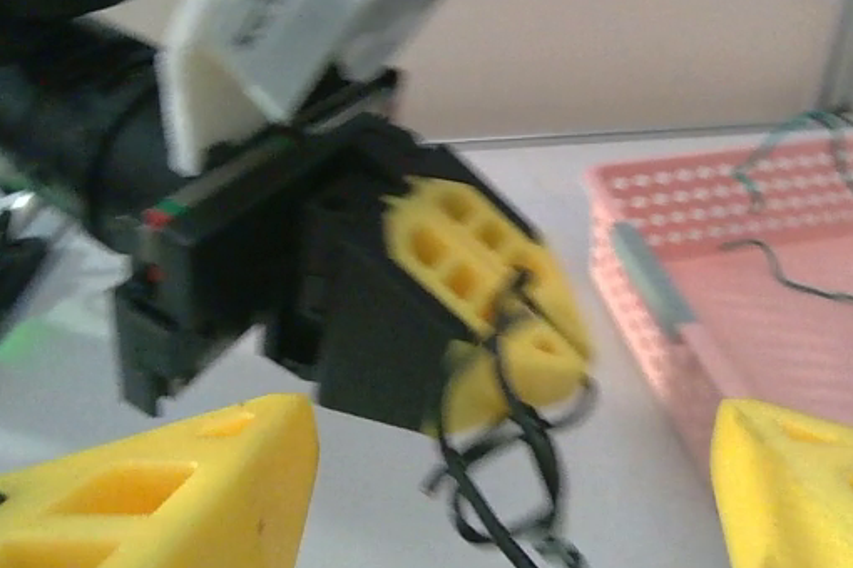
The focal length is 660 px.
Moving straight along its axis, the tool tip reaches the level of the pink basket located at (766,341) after 0.238 metres.
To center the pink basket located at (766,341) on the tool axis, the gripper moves 0.150 metres to the right and 0.180 metres down.
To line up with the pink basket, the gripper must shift right.
